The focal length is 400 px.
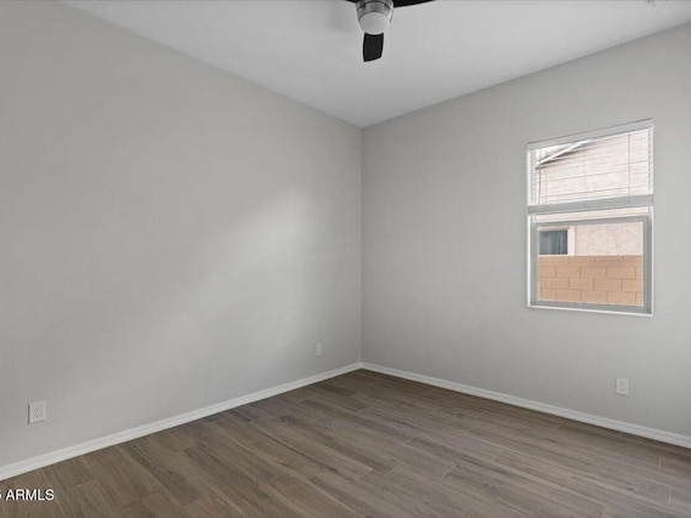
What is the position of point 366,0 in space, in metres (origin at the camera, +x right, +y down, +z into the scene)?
(0.12, -1.44, 2.25)

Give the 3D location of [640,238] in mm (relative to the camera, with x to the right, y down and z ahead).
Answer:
(2102, -147, 2835)

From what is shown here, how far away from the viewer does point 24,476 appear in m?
2.33

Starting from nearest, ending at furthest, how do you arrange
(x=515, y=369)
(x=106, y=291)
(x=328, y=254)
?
(x=106, y=291), (x=515, y=369), (x=328, y=254)

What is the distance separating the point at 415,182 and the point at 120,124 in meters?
2.64

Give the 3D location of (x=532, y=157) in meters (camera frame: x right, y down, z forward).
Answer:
(1.57, -0.86, 3.37)

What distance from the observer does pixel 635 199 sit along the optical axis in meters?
2.82

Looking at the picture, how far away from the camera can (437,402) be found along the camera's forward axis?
3.51 meters

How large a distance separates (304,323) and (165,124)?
2135 millimetres

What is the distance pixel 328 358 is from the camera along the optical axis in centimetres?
429

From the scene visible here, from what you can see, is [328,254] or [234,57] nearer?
[234,57]

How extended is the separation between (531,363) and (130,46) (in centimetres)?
385

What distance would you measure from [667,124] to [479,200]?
1.41 m

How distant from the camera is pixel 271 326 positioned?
12.2 ft

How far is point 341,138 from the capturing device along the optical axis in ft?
14.6

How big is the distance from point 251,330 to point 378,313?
1522mm

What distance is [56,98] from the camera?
8.25ft

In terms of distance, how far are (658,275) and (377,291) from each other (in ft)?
8.41

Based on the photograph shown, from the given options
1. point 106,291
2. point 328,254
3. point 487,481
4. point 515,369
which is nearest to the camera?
point 487,481

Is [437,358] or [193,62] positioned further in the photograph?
[437,358]

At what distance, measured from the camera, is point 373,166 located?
180 inches

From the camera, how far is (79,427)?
2588 millimetres
